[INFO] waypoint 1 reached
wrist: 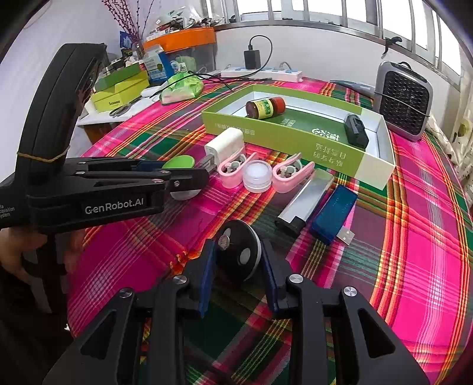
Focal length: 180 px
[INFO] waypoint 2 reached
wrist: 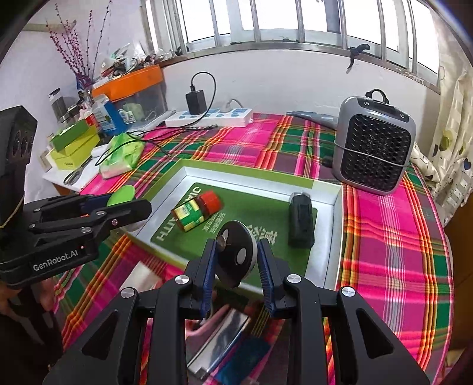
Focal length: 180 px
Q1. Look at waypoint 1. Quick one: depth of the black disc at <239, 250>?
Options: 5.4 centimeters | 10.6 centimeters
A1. 10.6 centimeters

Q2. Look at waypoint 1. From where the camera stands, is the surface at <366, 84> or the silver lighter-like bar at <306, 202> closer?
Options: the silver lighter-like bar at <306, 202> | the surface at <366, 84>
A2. the silver lighter-like bar at <306, 202>

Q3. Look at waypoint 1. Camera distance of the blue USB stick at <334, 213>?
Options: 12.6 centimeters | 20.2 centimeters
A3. 12.6 centimeters

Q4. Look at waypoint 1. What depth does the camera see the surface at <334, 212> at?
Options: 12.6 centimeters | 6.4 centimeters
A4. 12.6 centimeters

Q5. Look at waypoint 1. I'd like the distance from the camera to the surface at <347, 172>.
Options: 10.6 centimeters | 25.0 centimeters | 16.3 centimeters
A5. 16.3 centimeters

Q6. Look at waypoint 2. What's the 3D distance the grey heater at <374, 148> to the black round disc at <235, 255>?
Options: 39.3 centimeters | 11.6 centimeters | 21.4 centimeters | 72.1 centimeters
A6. 21.4 centimeters

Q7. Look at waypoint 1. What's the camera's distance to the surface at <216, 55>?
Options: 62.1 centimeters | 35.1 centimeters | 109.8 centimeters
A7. 62.1 centimeters

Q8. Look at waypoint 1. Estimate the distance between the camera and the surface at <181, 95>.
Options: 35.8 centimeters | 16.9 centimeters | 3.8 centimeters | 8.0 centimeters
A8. 35.8 centimeters

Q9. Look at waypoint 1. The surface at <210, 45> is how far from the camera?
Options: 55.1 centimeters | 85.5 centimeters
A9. 55.1 centimeters

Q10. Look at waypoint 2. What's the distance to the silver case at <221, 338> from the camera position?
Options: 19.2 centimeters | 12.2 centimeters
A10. 12.2 centimeters

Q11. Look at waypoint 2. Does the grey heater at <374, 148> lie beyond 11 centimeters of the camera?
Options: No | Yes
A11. Yes

